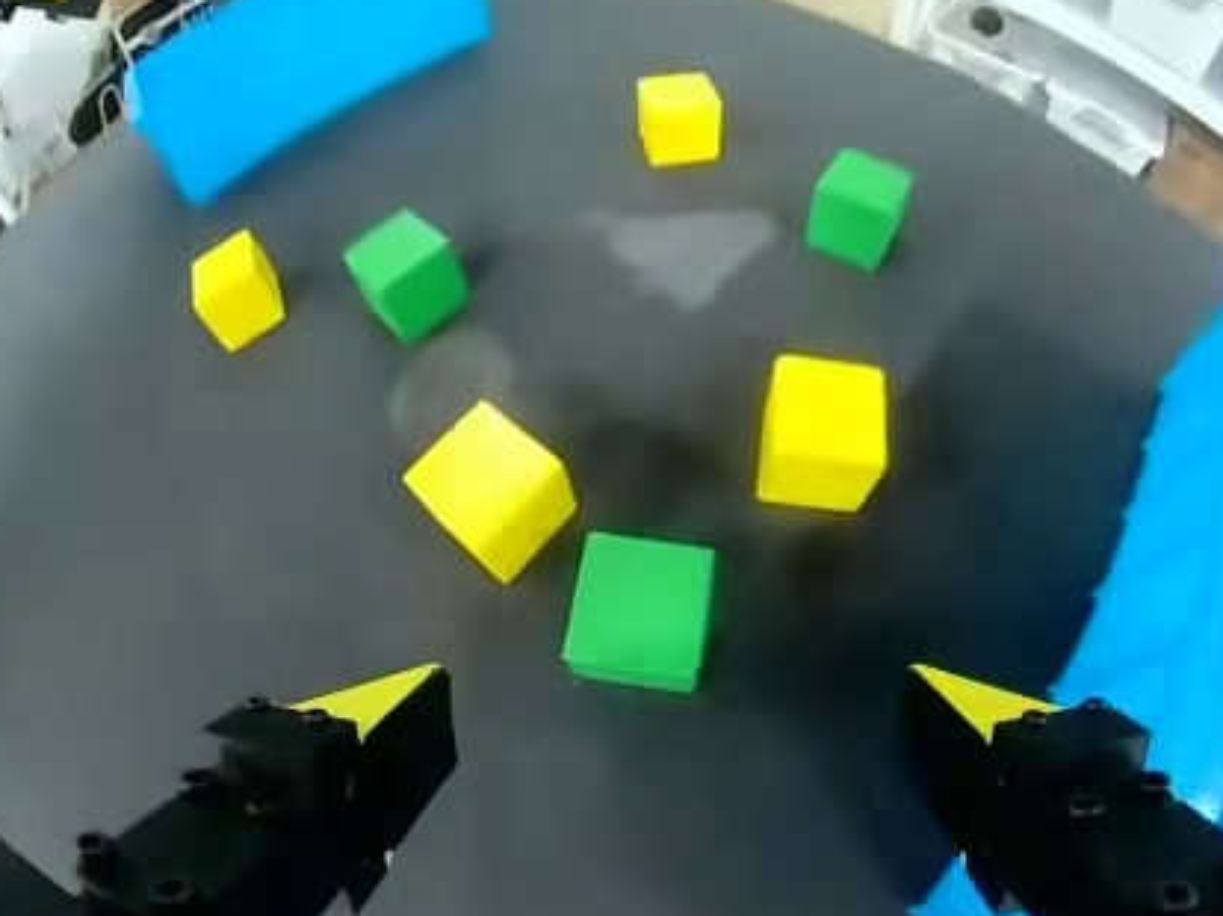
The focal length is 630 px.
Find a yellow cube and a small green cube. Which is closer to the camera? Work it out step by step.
Yellow cube: at (485, 480), depth ≈ 14.4 cm
Small green cube: at (861, 199), depth ≈ 20.2 cm
Comparison: 14.4 < 20.2
Closer: yellow cube
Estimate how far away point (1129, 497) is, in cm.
18.0
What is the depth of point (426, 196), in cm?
23.9
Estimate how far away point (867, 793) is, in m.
0.139
